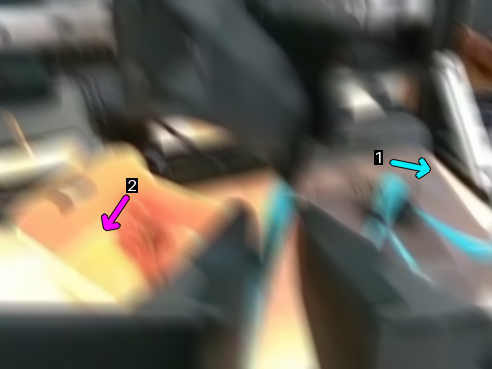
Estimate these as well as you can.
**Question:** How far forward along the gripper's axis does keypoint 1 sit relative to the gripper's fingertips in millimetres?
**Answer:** 299 millimetres or so.

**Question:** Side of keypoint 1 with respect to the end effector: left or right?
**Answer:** For keypoint 1, it's right.

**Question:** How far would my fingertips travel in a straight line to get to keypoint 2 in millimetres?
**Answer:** approx 378 millimetres

